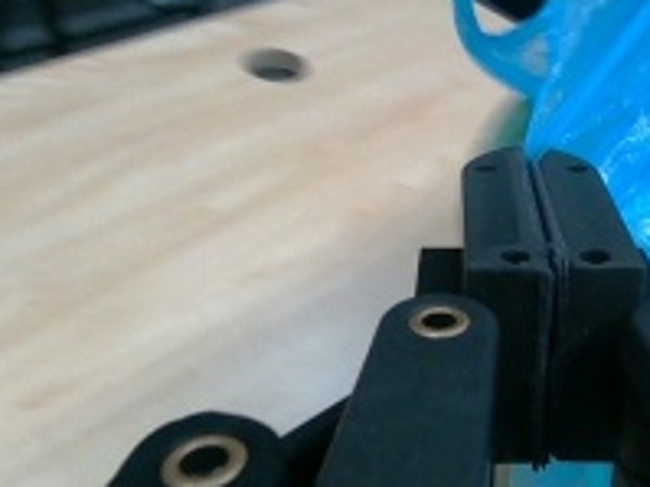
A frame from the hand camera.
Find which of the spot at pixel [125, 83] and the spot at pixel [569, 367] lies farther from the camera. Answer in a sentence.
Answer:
The spot at pixel [125, 83] is deeper.
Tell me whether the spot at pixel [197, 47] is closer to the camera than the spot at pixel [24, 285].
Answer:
No
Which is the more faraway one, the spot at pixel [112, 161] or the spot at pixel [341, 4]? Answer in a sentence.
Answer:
The spot at pixel [341, 4] lies farther out.
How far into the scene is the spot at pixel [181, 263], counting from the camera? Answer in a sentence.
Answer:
The spot at pixel [181, 263] sits about 42.7 centimetres away.
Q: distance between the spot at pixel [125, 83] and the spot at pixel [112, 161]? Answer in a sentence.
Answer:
It comes to 8.8 centimetres.
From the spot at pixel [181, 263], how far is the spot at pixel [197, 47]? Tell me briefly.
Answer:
Somewhere around 23.6 centimetres.
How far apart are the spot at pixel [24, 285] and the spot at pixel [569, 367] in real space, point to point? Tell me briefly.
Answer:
Straight line: 37.7 centimetres.
